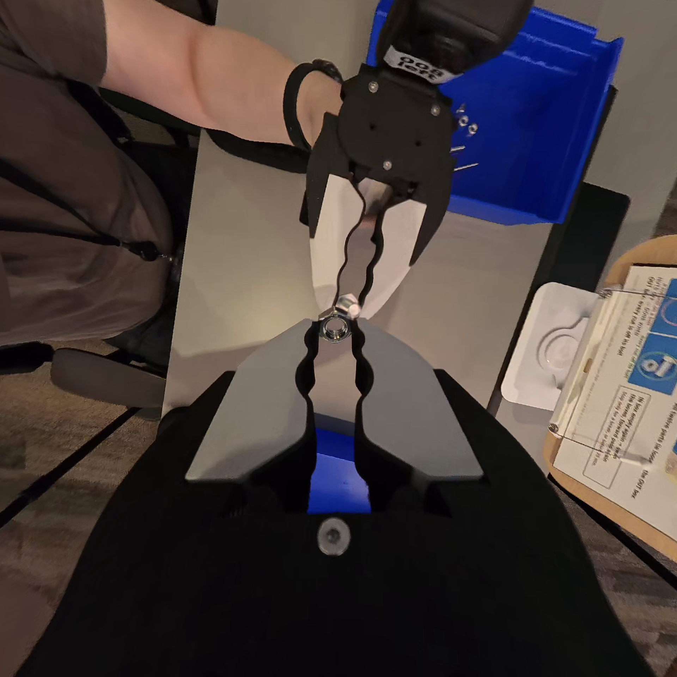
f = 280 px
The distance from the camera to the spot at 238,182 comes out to forty-three centimetres.
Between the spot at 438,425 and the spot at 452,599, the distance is four centimetres.
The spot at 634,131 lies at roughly forty-six centimetres from the camera.
